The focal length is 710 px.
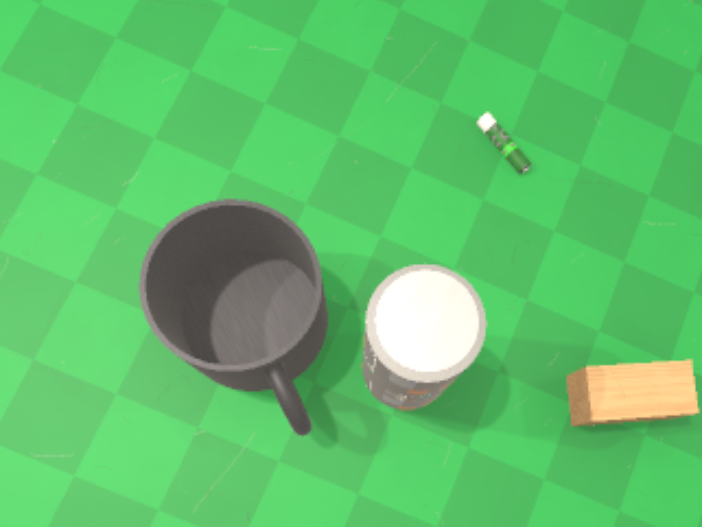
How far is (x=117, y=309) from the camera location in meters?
0.45

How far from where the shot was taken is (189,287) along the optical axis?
44.2 centimetres

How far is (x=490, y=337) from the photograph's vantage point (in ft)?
1.44

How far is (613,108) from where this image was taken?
0.49m

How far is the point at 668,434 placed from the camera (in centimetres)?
42.0
